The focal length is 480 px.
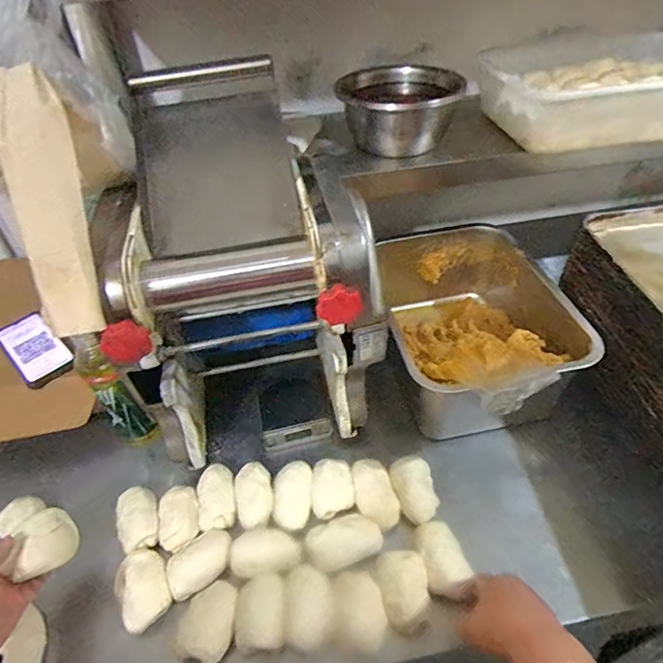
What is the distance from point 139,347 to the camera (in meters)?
0.458

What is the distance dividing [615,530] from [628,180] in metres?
0.875

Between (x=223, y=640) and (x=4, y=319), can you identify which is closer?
(x=223, y=640)

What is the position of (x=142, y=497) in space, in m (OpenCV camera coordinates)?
(-0.251, 0.220, 0.630)

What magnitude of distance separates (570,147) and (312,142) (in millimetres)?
381

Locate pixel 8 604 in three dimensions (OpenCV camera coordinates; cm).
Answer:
(-32.4, 27.3, 47.6)

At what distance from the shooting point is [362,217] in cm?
53.2

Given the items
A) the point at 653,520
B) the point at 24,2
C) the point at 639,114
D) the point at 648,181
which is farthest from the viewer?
the point at 648,181

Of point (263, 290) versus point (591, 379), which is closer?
point (263, 290)

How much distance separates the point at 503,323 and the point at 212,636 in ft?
2.096

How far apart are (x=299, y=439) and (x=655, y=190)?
1092 millimetres

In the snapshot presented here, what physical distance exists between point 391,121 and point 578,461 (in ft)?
1.881

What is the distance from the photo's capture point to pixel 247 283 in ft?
1.695

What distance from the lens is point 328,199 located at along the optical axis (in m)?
0.519

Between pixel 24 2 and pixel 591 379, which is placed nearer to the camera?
pixel 24 2

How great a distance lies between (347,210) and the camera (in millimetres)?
517

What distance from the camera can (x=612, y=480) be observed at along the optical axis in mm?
643

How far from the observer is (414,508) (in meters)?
0.606

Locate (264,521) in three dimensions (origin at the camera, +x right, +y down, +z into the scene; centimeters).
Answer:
(-8.7, 24.7, 61.8)

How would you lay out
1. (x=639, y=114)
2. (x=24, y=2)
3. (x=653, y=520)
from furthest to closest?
(x=639, y=114) > (x=653, y=520) > (x=24, y=2)

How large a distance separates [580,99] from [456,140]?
261 mm

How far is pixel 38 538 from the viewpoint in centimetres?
53.8

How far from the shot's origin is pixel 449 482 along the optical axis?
2.181 feet
